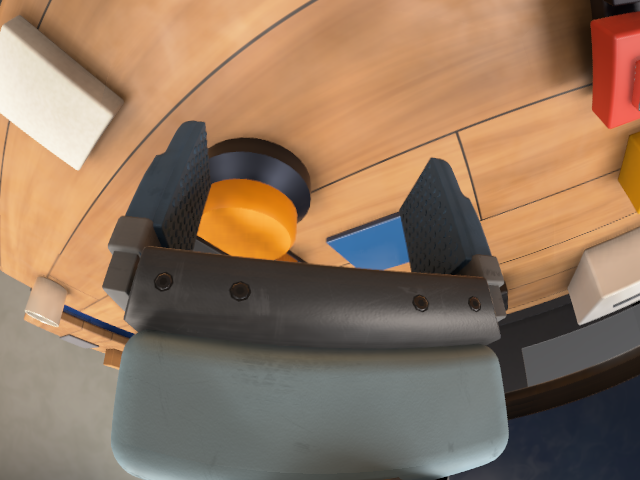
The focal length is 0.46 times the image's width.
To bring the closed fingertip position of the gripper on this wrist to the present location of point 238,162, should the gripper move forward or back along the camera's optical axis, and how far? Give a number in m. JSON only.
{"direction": "forward", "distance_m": 0.084}

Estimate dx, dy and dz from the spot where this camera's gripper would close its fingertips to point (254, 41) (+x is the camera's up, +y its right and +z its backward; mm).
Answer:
(93, -39, -27)

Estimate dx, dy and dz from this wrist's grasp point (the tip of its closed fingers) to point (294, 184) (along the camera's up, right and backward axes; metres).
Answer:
(0.013, -0.018, -0.105)

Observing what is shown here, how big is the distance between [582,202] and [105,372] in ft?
15.538

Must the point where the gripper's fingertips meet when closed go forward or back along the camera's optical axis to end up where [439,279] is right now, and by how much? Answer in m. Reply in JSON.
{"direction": "back", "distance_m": 0.053}

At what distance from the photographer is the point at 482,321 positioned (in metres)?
0.070

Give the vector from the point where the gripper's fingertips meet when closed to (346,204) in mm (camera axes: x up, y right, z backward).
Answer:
(4, 28, -162)

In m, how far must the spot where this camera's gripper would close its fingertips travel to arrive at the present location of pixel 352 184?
0.144

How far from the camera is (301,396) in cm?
5.2

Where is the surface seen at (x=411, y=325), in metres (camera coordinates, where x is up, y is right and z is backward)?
(-0.020, 0.022, -0.066)

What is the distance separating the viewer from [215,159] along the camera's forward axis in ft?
0.699

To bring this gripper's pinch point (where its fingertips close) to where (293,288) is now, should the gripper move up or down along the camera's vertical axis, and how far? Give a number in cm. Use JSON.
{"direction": "down", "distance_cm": 4.2}

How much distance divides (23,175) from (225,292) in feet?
1.263

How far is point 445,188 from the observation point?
0.109 meters

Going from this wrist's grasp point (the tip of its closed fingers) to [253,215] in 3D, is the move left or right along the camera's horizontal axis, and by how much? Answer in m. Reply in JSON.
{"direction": "left", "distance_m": 0.045}

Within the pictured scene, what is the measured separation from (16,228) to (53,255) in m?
0.091

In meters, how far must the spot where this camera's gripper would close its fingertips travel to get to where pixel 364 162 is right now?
0.127

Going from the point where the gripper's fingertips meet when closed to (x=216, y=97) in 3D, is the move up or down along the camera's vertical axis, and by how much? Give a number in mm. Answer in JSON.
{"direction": "up", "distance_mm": 71}

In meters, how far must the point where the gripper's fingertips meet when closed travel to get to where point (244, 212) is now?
0.093

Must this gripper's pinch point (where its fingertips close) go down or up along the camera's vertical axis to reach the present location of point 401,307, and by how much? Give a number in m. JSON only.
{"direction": "down", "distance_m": 0.047}
